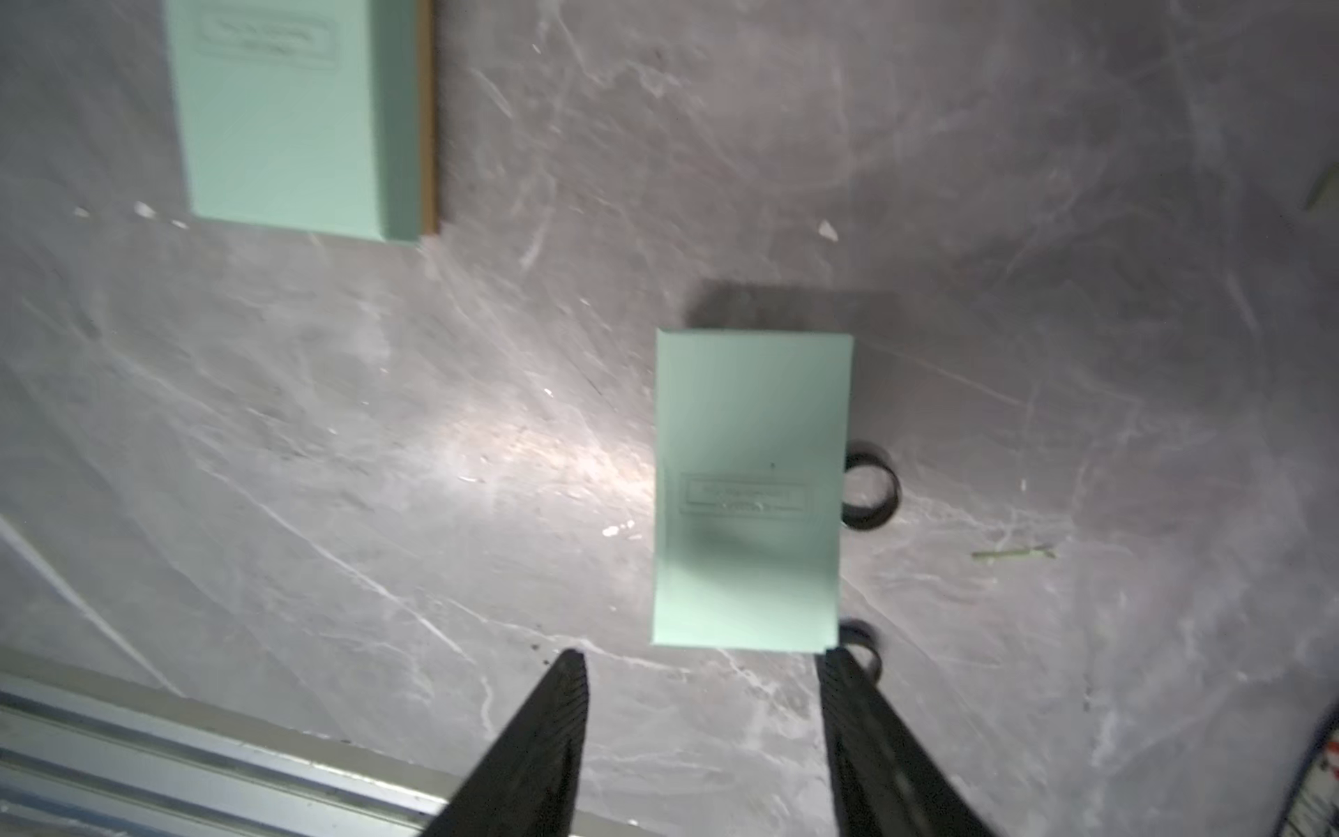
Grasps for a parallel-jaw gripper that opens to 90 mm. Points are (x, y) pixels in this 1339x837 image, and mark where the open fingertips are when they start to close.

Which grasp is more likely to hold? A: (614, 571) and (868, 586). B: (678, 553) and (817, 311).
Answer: A

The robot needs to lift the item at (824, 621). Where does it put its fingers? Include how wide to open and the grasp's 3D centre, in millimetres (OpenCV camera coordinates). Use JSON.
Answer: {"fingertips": [[629, 456], [858, 462]], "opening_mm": 70, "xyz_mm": [16, 14, 144]}

